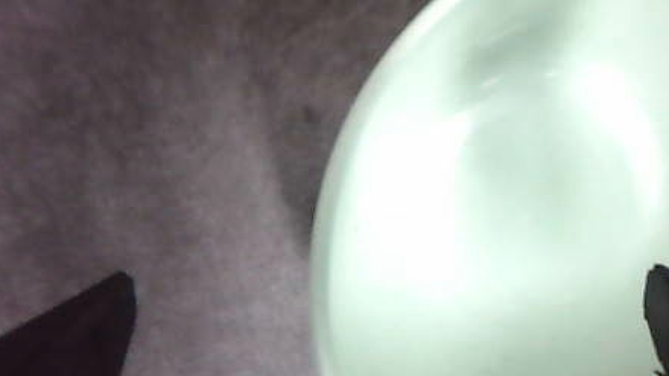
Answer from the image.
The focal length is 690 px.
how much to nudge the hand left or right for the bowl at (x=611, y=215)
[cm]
Best guess: 5.8 cm to the right.
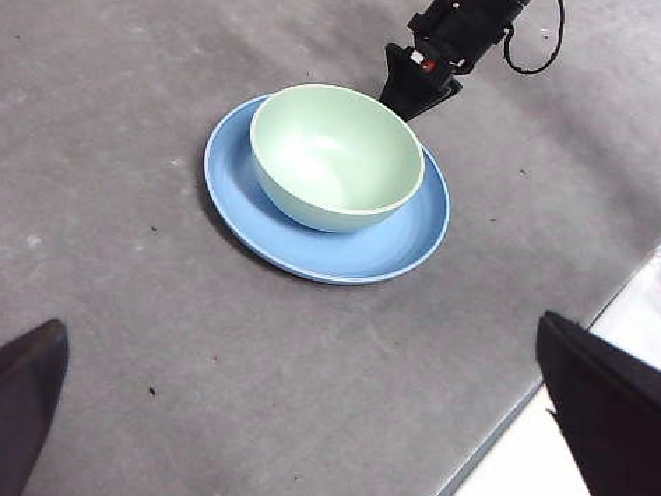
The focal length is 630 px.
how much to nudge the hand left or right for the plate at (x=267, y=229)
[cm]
Best guess: 3.0 cm to the left.
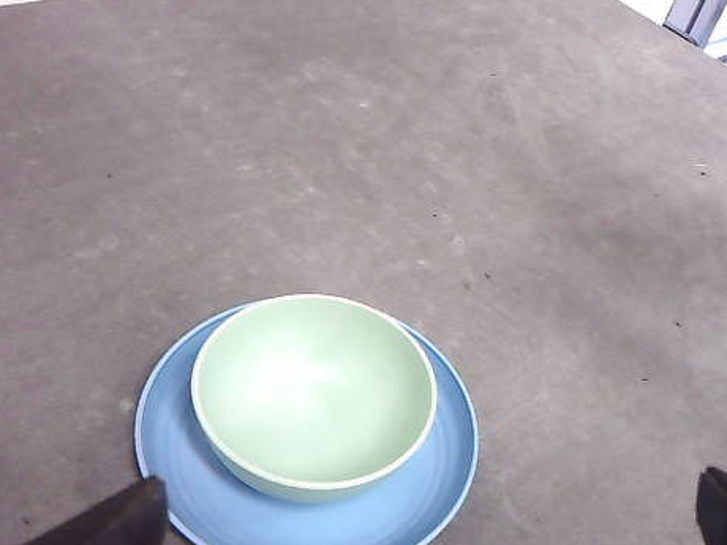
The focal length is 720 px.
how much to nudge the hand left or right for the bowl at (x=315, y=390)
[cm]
Best guess: 8.1 cm to the left.
